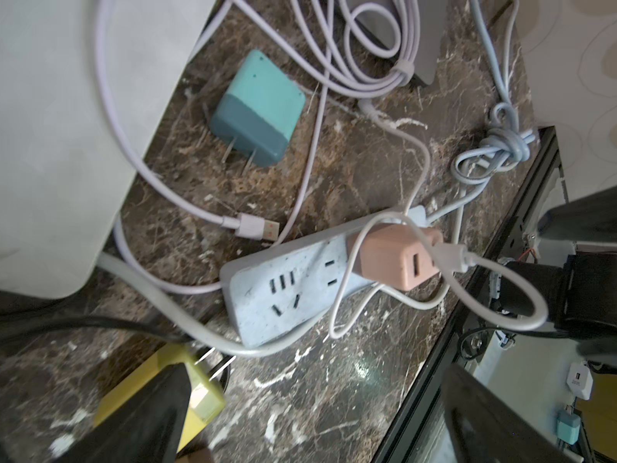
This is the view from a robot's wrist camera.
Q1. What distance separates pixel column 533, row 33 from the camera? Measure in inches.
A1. 16.0

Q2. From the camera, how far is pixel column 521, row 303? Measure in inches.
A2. 12.2

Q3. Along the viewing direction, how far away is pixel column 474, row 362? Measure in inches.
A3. 12.5

